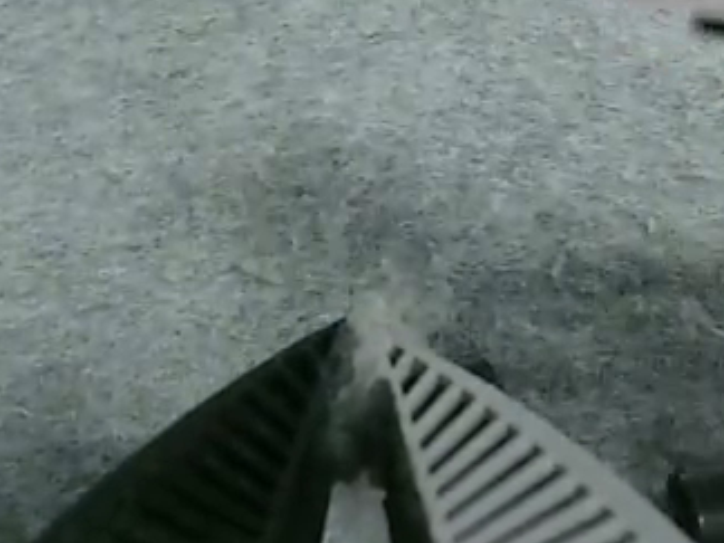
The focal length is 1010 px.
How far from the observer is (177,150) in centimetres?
31.4

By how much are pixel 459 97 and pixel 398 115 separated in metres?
0.022

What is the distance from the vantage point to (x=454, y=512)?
0.099 meters

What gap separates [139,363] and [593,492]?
0.574ft

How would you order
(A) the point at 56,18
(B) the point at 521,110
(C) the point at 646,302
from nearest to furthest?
1. (C) the point at 646,302
2. (B) the point at 521,110
3. (A) the point at 56,18

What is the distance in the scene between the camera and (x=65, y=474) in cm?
23.6

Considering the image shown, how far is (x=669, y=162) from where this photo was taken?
12.03 inches

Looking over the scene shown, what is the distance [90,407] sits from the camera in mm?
248

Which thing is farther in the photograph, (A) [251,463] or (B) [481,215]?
(B) [481,215]

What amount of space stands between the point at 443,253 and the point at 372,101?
2.92 inches

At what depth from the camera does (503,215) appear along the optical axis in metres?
0.289

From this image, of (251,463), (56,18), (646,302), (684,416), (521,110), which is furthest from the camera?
(56,18)

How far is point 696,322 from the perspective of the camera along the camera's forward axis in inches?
10.23

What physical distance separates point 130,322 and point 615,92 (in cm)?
17.4

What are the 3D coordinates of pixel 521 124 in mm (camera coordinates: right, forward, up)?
(52, 320, 47)

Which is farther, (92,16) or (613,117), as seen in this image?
(92,16)

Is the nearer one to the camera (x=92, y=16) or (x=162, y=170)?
(x=162, y=170)

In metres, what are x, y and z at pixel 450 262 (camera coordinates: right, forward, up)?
(0.024, 0.277, 0.002)

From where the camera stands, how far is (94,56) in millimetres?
351

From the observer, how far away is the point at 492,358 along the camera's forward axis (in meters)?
0.253

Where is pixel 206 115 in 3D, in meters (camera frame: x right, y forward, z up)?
(-0.050, 0.326, 0.051)

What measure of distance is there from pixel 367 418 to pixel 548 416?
0.128 meters

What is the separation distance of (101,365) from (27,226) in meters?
0.059
